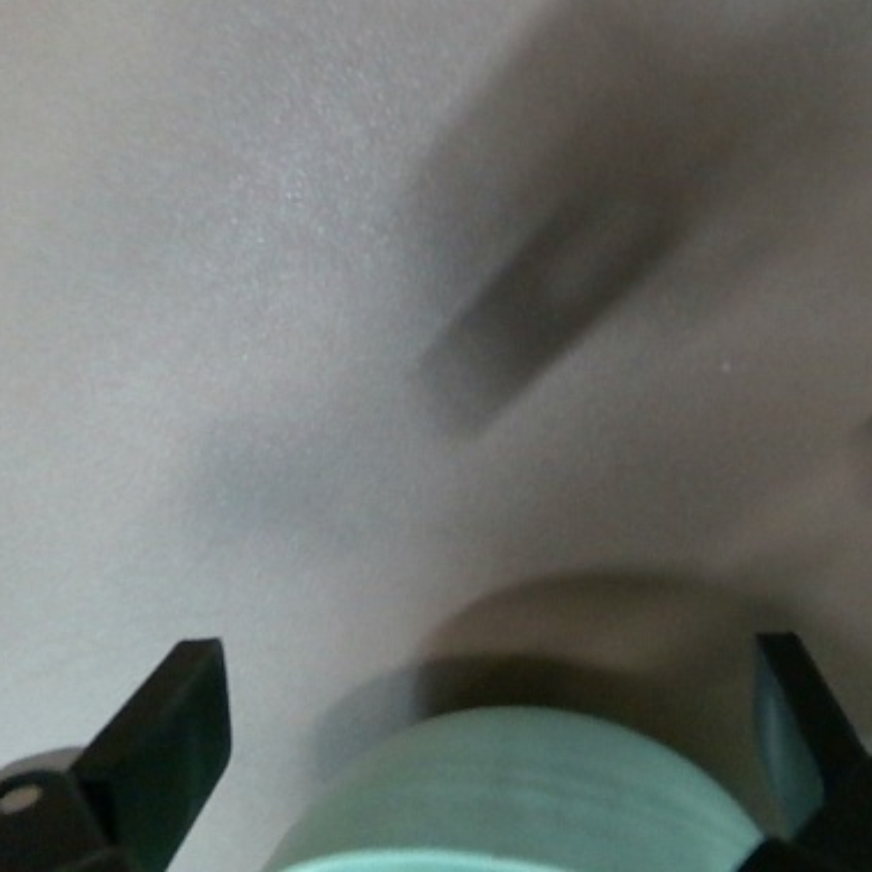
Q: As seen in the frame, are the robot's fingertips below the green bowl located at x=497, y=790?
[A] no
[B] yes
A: A
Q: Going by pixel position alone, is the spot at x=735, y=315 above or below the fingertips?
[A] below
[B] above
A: B
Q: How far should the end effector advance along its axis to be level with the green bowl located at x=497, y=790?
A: 1.8 centimeters.
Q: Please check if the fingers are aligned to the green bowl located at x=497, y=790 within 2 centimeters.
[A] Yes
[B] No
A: B
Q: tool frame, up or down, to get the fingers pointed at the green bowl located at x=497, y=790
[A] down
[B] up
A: A
